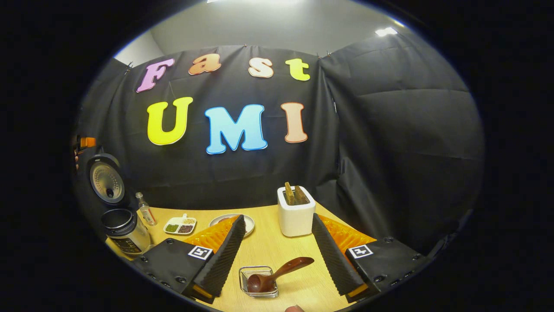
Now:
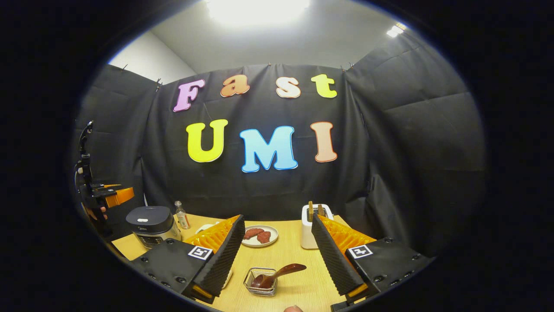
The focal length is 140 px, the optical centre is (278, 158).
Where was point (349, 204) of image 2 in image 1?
[320, 187]
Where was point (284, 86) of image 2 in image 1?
[257, 66]
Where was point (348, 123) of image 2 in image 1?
[319, 105]
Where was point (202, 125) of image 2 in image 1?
[165, 103]
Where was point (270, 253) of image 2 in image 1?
[251, 245]
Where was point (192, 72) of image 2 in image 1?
[163, 54]
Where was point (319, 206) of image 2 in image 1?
[296, 188]
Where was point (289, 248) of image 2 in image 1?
[270, 238]
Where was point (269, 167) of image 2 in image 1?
[236, 148]
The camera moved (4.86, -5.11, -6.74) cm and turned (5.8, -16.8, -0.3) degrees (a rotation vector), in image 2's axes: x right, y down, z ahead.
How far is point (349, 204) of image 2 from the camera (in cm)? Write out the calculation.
Match in image 1: (320, 187)
Lens distortion: too large to triangulate
Depth by eye ~ 88.3 cm
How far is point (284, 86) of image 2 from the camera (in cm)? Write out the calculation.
Match in image 1: (257, 66)
Lens distortion: too large to triangulate
Depth by eye ~ 94.8 cm
